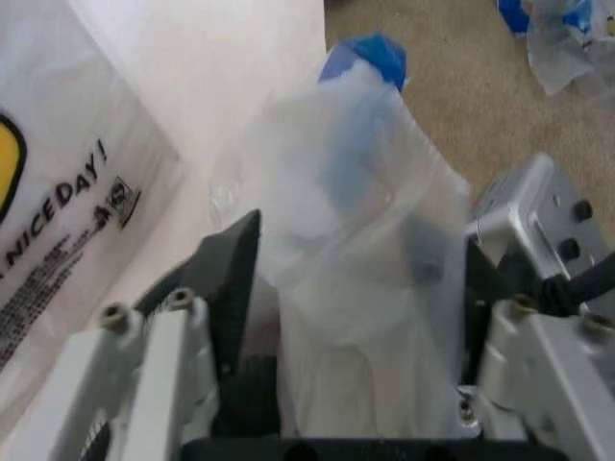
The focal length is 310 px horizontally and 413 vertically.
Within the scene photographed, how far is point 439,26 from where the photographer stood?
76.7 cm

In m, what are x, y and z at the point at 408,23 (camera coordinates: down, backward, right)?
(-0.395, -0.783, 0.261)

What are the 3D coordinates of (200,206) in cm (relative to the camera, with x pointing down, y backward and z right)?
(-3.0, -49.9, -16.9)

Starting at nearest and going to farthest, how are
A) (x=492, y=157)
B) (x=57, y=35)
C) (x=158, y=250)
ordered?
(x=57, y=35), (x=158, y=250), (x=492, y=157)

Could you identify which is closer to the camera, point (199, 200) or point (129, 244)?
point (129, 244)

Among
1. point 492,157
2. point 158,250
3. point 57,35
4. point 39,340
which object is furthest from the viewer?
point 492,157

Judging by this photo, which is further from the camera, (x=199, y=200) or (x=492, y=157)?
(x=492, y=157)

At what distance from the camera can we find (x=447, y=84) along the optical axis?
70.4 centimetres

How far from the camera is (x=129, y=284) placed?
429 millimetres

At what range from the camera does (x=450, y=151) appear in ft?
2.124

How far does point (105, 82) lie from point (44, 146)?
69 millimetres

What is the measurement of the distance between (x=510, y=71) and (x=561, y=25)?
10.1 centimetres

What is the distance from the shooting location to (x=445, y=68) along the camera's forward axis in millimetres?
720

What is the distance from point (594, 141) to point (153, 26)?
786mm

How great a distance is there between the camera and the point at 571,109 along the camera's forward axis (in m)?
0.641

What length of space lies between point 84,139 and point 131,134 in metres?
0.051

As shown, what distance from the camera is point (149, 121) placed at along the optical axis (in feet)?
1.180

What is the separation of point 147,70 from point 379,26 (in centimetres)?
64.6

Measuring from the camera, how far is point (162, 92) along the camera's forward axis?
0.366m

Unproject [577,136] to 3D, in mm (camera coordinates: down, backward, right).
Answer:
(-143, -620, 543)

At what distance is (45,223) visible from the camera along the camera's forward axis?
28.9cm

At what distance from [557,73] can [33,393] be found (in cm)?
93.9

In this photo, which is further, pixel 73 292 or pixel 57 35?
pixel 73 292
